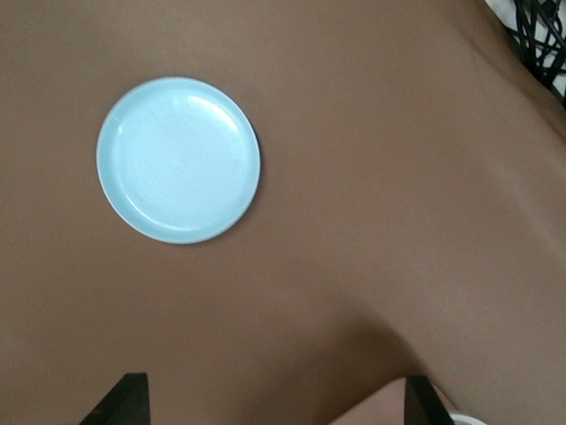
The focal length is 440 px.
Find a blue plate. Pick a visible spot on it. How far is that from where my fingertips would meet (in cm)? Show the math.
Where the fingertips would meet: at (276, 399), depth ≈ 16.4 cm
Blue plate: at (177, 150), depth ≈ 50.3 cm
Ahead = object depth - fingertip depth = 50.3 - 16.4 = 33.9 cm
Right of the fingertips ≈ -13.6 cm
Down from the fingertips ≈ -15.9 cm
Distance = √(ahead² + right² + down²) = √(33.9² + (-13.6)² + (-15.9)²) = 39.8 cm
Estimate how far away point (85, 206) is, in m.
0.515
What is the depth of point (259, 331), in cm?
54.2
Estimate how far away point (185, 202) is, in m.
0.511
